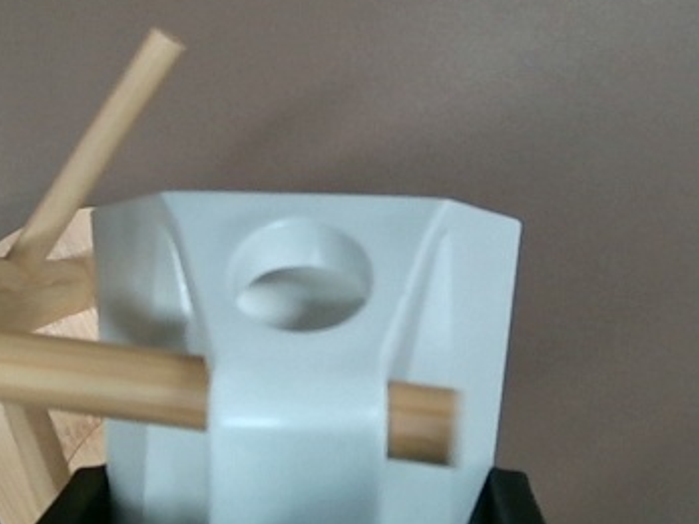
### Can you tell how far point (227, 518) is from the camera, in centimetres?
10.2 cm

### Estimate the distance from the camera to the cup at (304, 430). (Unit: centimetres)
9.8 cm

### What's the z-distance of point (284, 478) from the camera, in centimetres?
10.0 cm

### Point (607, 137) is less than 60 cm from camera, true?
yes

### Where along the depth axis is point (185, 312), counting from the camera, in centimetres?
11.2 cm

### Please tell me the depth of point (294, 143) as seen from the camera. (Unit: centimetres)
37.6 cm

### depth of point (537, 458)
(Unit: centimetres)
39.9 cm

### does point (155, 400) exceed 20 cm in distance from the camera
no

